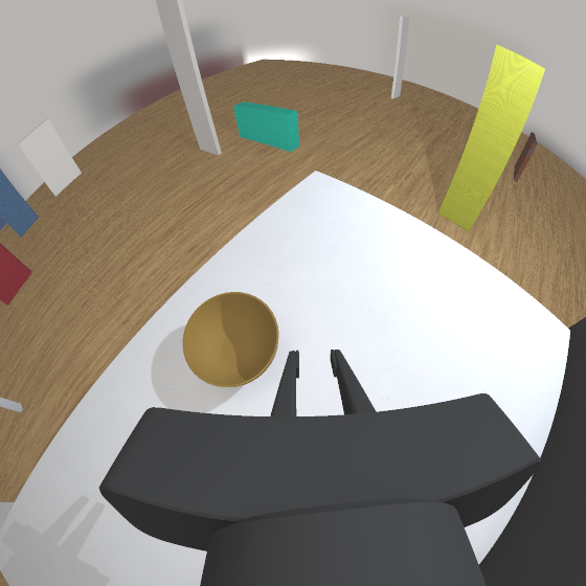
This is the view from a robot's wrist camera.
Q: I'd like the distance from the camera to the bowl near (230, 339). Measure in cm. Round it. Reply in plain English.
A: Roughly 41 cm from the viewpoint.
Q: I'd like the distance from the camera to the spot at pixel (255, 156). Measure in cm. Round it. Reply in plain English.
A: Roughly 176 cm from the viewpoint.
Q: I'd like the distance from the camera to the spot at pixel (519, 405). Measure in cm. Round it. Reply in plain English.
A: Roughly 31 cm from the viewpoint.
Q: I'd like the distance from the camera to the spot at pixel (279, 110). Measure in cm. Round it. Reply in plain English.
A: Roughly 154 cm from the viewpoint.
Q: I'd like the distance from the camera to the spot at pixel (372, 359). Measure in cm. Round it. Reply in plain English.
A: Roughly 38 cm from the viewpoint.
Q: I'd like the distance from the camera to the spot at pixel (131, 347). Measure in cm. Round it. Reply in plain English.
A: Roughly 41 cm from the viewpoint.
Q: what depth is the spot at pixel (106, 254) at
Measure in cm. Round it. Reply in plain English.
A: I'd estimate 140 cm.
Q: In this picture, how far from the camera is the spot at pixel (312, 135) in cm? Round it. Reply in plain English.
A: Roughly 187 cm.
